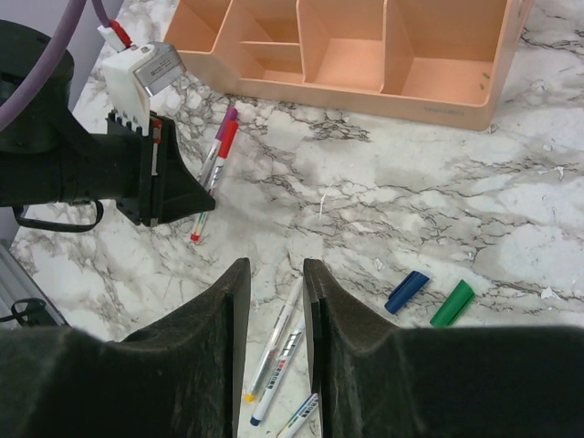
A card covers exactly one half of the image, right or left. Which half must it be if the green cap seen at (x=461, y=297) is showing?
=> Left
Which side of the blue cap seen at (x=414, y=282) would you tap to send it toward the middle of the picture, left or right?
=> Right
